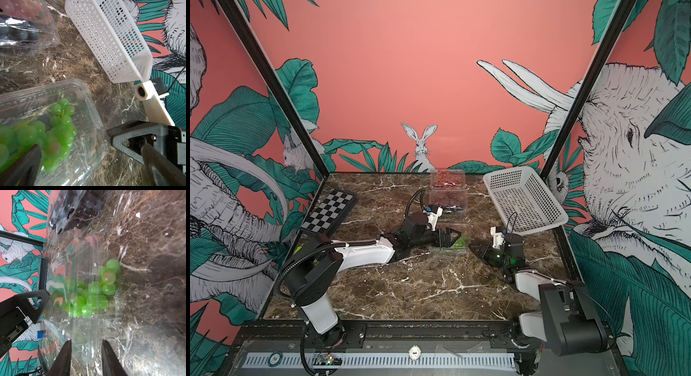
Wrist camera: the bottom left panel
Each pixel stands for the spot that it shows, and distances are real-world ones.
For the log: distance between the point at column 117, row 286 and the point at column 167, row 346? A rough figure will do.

Around 0.08 m

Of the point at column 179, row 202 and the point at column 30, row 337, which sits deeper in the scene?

The point at column 30, row 337

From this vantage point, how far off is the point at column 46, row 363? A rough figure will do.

Around 0.48 m

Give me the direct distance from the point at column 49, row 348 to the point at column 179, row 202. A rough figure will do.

Around 0.55 m

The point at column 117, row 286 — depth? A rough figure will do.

Around 0.16 m

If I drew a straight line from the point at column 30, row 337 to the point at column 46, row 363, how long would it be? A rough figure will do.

Around 0.29 m

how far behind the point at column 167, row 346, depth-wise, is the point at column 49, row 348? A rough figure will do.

Around 0.34 m

